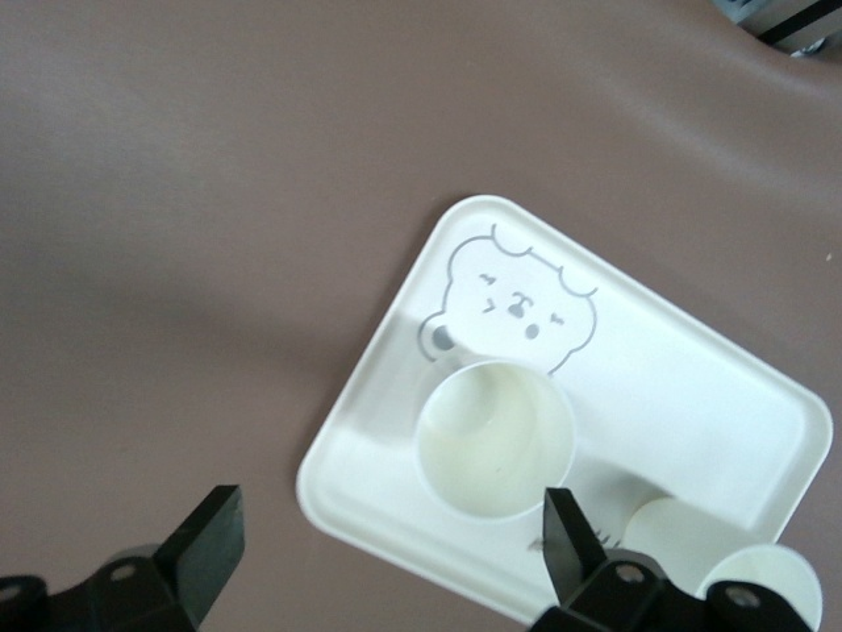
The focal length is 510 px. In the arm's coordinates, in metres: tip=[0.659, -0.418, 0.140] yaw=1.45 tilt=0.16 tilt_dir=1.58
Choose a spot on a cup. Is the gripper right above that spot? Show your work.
Cup: at (495, 433)
Where the gripper would land: (371, 412)
Offset right in the image ≈ 0.075 m
Offset up in the image ≈ -0.018 m
Image right, in the arm's axes = (cos(yaw), sin(yaw)) = (cos(1.45), sin(1.45)) = (0.121, 0.993)
Image up, in the arm's axes = (-sin(yaw), cos(yaw)) = (-0.993, 0.121)
Move = offset right × image right + offset up × image up = 0.075 × (0.121, 0.993) + (-0.018) × (-0.993, 0.121) = (0.027, 0.072) m
Goal = tip + move = (0.659, -0.418) + (0.027, 0.072) = (0.686, -0.346) m
Distance to move = √(0.027² + 0.072²) = 0.077 m
Lined up (within 0.02 m)? 0.077 ≥ 0.02, so no
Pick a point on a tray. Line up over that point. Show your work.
Tray: at (686, 418)
Where the gripper would land: (371, 412)
Offset right in the image ≈ 0.204 m
Offset up in the image ≈ -0.016 m
Image right, in the arm's axes = (cos(yaw), sin(yaw)) = (cos(1.45), sin(1.45)) = (0.121, 0.993)
Image up, in the arm's axes = (-sin(yaw), cos(yaw)) = (-0.993, 0.121)
Move = offset right × image right + offset up × image up = 0.204 × (0.121, 0.993) + (-0.016) × (-0.993, 0.121) = (0.041, 0.201) m
Goal = tip + move = (0.659, -0.418) + (0.041, 0.201) = (0.700, -0.217) m
Distance to move = √(0.041² + 0.201²) = 0.205 m
Lined up before the move (within 0.02 m)? 0.205 ≥ 0.02, so no
